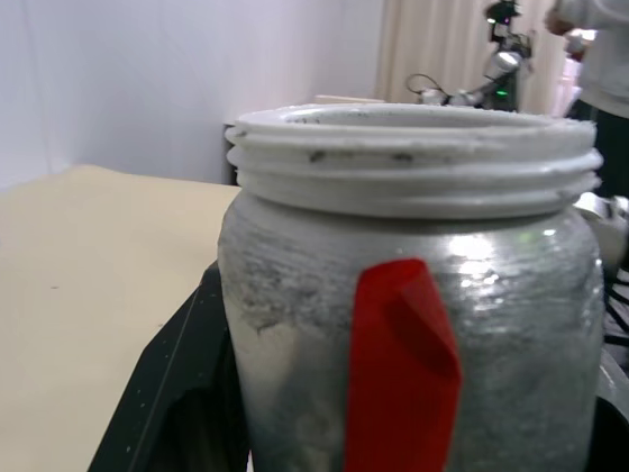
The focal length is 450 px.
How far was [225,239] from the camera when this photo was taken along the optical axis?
2.50 inches

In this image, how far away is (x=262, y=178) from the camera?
6.0cm

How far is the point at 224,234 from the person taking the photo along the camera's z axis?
0.210ft

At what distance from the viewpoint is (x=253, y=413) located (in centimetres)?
6.1

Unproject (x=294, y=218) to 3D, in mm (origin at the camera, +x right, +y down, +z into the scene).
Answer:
(-3, -2, 59)

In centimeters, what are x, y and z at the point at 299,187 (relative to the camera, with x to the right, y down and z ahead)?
(-0.2, -0.6, 5.8)

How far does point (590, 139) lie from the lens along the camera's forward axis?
0.195 feet

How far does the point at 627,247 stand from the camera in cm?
31.2

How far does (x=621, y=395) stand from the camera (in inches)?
2.43

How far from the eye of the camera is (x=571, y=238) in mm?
60

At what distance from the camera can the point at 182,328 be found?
2.66 inches
